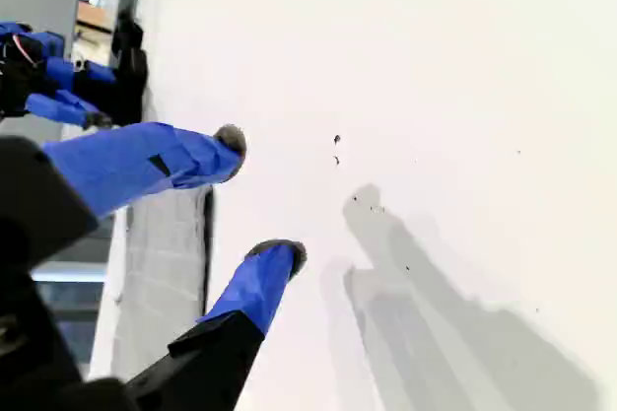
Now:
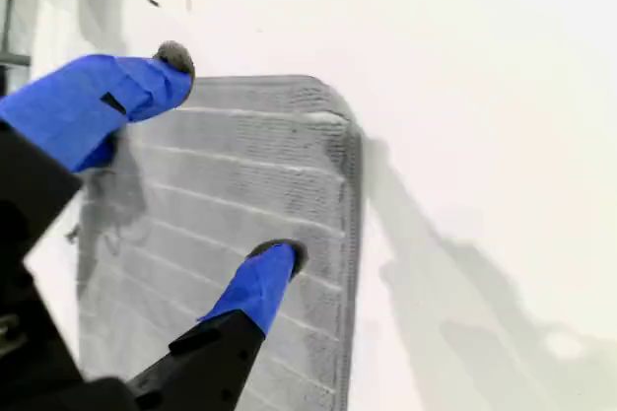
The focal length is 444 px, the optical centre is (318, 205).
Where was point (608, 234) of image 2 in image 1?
[256, 164]
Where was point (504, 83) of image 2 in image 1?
[234, 106]
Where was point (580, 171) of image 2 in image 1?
[251, 137]
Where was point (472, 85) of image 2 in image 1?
[227, 112]
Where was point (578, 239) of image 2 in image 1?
[250, 173]
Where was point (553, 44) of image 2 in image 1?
[246, 80]
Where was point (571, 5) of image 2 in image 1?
[249, 59]
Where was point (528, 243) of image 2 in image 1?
[239, 186]
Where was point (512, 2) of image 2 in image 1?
[236, 66]
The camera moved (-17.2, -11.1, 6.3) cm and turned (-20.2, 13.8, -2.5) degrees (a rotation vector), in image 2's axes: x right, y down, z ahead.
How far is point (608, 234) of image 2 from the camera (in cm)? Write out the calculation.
In image 1: (256, 164)
Lens distortion: small
With the camera's turn undone = (256, 164) rotated by (20.2, -13.8, 2.5) degrees = (132, -23)
Disparity in x = 132 - 608 = -476 px
Pixels from centre = 132 - 318 = -186 px
Depth = (focal length * move right - pixels from centre * move ahead) / disparity = (444 * (-17.2) - (-186) * 6.3) / (-476) = (-7636.8 - (-1171.8)) / (-476) = -6465 / (-476) = 13.6 cm
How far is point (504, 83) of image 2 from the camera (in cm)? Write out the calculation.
In image 1: (234, 106)
Lens distortion: small
With the camera's turn undone = (234, 106) rotated by (20.2, -13.8, 2.5) degrees = (98, -108)
Disparity in x = 98 - 504 = -406 px
Pixels from centre = 98 - 318 = -220 px
Depth = (focal length * move right - pixels from centre * move ahead) / disparity = (444 * (-17.2) - (-220) * 6.3) / (-406) = (-7636.8 - (-1386)) / (-406) = -6250.8 / (-406) = 15.4 cm
